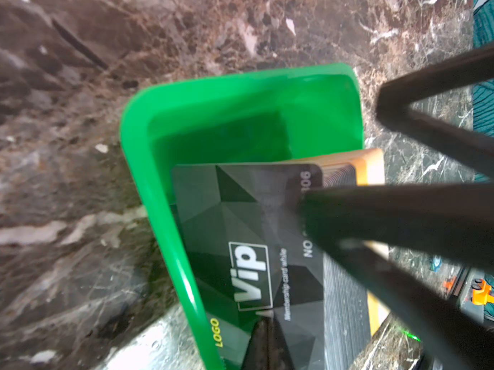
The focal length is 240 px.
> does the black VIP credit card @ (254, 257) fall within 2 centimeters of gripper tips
No
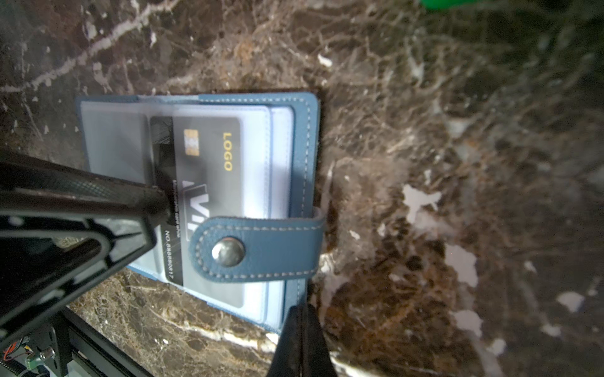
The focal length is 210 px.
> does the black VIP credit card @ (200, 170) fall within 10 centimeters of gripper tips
Yes
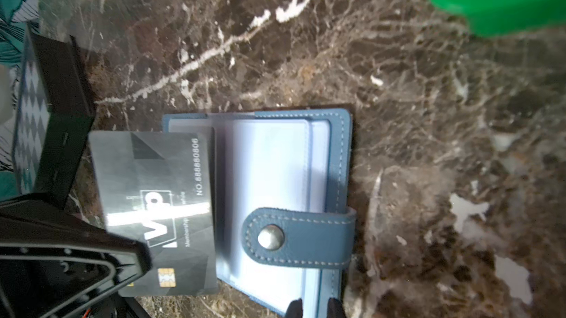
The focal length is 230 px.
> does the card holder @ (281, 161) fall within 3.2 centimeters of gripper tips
No
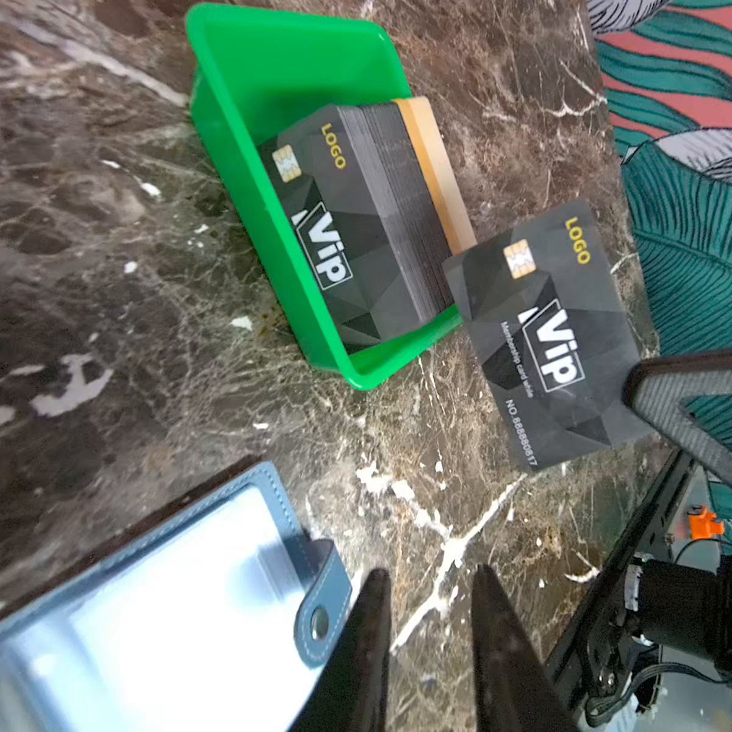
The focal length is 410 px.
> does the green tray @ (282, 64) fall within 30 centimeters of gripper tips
Yes
